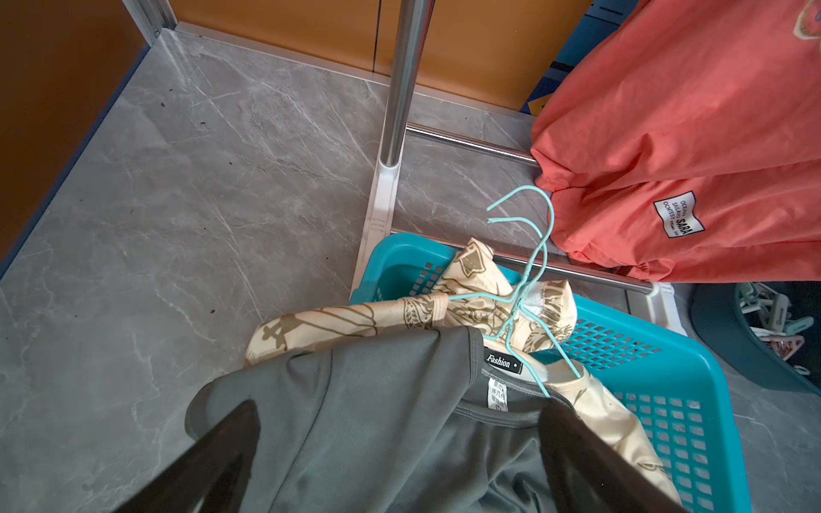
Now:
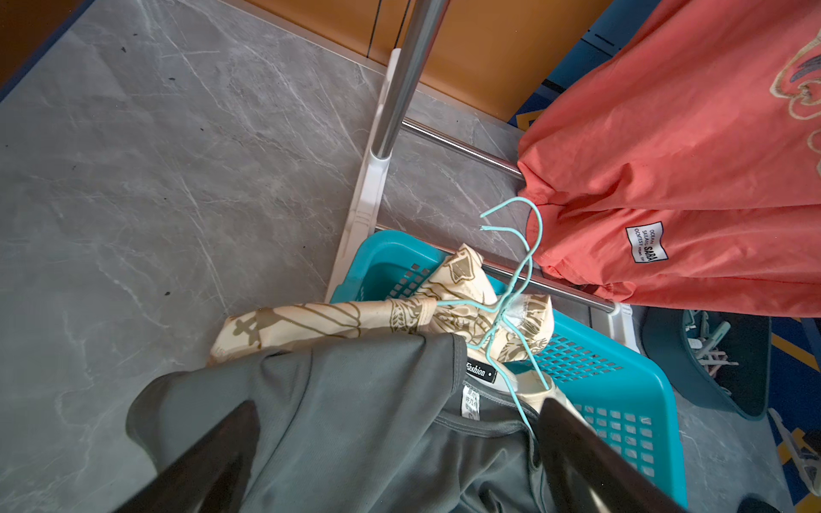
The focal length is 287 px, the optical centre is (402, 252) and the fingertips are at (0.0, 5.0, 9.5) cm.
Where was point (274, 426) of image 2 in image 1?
[302, 419]
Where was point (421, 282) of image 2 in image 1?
[436, 280]
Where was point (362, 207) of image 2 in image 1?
[376, 214]
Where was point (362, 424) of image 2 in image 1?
[385, 416]
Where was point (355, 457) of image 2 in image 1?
[381, 446]
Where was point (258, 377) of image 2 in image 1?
[285, 375]
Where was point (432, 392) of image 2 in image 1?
[450, 383]
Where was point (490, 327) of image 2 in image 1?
[508, 318]
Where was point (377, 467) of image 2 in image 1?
[401, 455]
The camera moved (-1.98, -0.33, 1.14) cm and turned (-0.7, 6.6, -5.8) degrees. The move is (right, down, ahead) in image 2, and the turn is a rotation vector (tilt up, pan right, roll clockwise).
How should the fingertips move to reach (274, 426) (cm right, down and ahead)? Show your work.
Match in image 1: (302, 419)
Lens distortion: small
With the camera's turn undone = (302, 419) rotated by (0.7, -6.6, 5.8) degrees = (247, 410)
Parallax in x = 247 - 274 = -27 px
Pixels from centre = 247 - 402 = -155 px
Depth = (focal length × move right - pixels from centre × move ahead) / parallax = (287 × (-1.98) - (-155) × 1.14) / (-27) = (-568.26 - (-176.7)) / (-27) = -391.56 / (-27) = 14.5 cm
Right of the camera ≈ -6.4 cm
Down from the camera ≈ 8.3 cm
From the fingertips = (right, down, depth) - fingertips = (-6.4, 8.3, 14.5) - (0.0, 5.0, 9.5) = (-6.4, 3.3, 5.0) cm
Between the fingers? no
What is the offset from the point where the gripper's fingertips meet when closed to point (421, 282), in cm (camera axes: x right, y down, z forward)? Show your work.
Match in image 1: (436, 280)
Lens distortion: small
With the camera's turn undone = (436, 280) rotated by (0.7, -6.6, 5.8) degrees = (400, 278)
Parallax in x = 400 - 421 = -21 px
Pixels from centre = 400 - 402 = -2 px
Depth = (focal length × move right - pixels from centre × move ahead) / parallax = (287 × (-1.98) - (-2) × 1.14) / (-21) = (-568.26 - (-2.28)) / (-21) = -565.98 / (-21) = 27.0 cm
Right of the camera = (x - centre x) × depth / focal length = (421 - 402) × 27.0 / 287 = 1.8 cm
Down from the camera = (y - centre y) × depth / focal length = (282 - 252) × 27.0 / 287 = 2.8 cm
From the fingertips = (right, down, depth) - fingertips = (1.8, 2.8, 27.0) - (0.0, 5.0, 9.5) = (1.8, -2.2, 17.5) cm
Between the fingers? no
